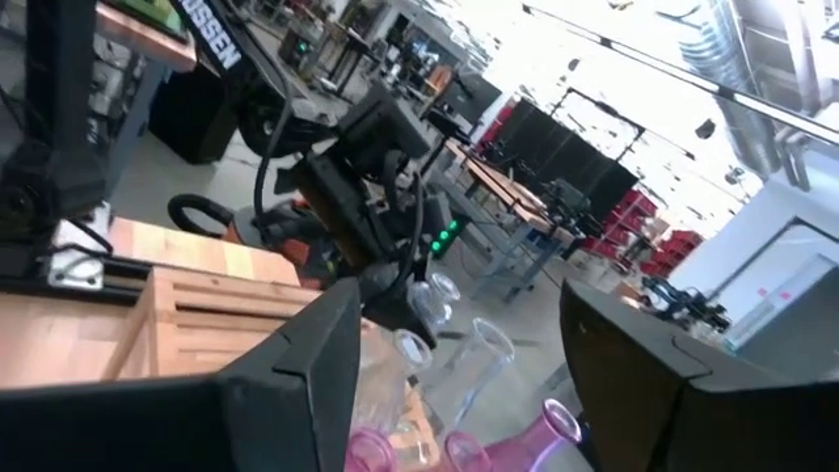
[INFO] the pink vase at <557, 433> camera range (millimeters): 309
[INFO] lateral correction for the pink vase at <557, 433>: right
[INFO] Up/down to aim the jaws at the pink vase at <557, 433> (camera frame): down
